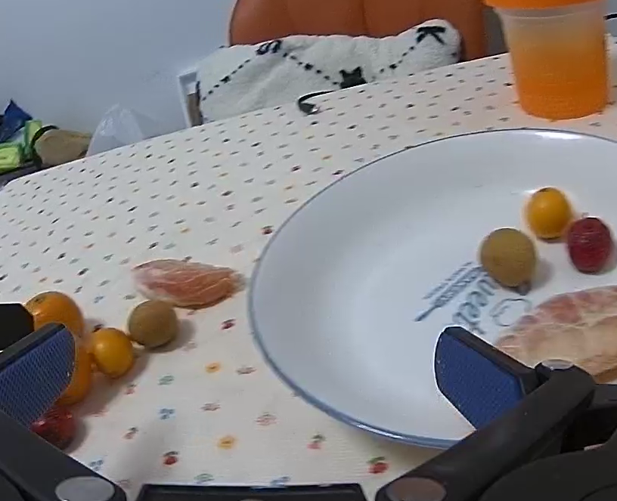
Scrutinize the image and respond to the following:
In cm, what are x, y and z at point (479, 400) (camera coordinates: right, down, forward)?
(3.6, 3.1, 11.0)

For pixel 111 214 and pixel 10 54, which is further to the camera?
pixel 10 54

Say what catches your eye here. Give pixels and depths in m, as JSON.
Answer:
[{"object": "longan", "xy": [506, 257], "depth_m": 0.243}, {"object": "red fruit", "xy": [590, 243], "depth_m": 0.233}, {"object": "white plate", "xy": [358, 224], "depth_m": 0.302}, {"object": "kumquat", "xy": [548, 211], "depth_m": 0.258}]

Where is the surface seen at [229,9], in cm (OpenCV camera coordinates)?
(-24.2, -76.2, 166.1)

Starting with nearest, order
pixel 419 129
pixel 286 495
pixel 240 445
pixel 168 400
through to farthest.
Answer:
pixel 286 495 → pixel 240 445 → pixel 168 400 → pixel 419 129

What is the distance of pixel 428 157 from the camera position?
31.4cm

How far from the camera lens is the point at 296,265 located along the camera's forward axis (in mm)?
274

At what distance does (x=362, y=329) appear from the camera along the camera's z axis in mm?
259

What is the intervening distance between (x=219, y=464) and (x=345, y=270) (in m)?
0.117

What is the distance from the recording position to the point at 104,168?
1.850 ft

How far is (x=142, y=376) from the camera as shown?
0.912 ft

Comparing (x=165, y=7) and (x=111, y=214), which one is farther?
(x=165, y=7)

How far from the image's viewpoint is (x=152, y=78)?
180.1 centimetres

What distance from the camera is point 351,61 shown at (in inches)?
34.12

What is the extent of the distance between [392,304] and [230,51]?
79.0cm

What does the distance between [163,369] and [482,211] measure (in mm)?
188

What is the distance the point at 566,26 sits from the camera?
1.108 ft

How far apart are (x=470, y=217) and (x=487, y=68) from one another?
0.270 m
